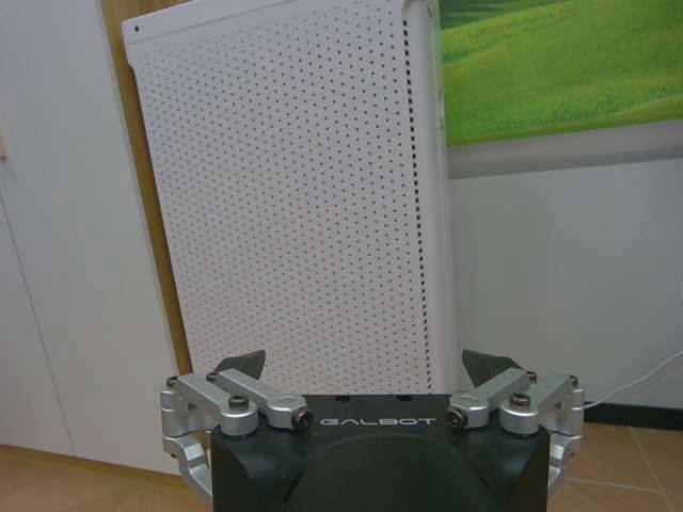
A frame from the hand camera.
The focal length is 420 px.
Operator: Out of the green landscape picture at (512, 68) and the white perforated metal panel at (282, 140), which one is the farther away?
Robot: The green landscape picture is further away.
